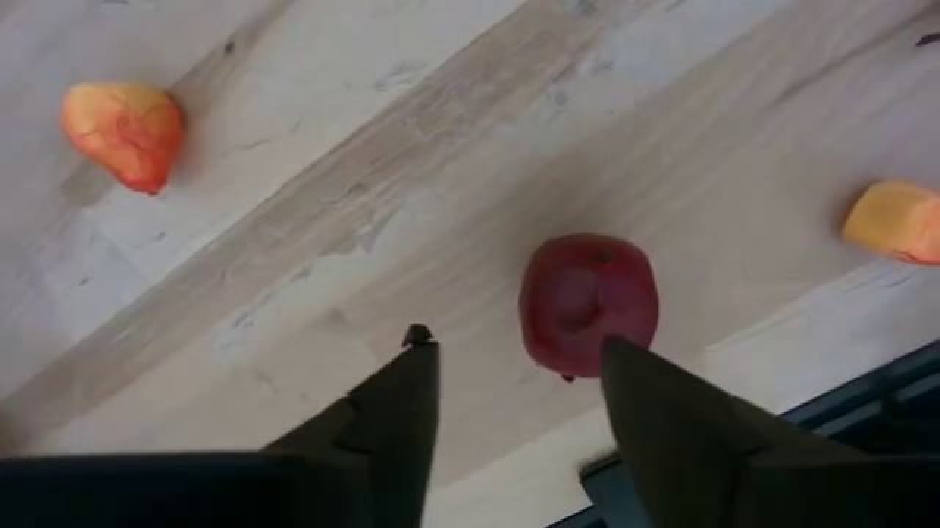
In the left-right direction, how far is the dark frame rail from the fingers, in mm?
It comes to 132 mm right.
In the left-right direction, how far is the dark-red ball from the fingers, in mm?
It comes to 22 mm right.
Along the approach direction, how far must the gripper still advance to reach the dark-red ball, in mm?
26 mm along the approach axis.
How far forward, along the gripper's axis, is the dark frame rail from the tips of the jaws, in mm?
About 63 mm, forward only.
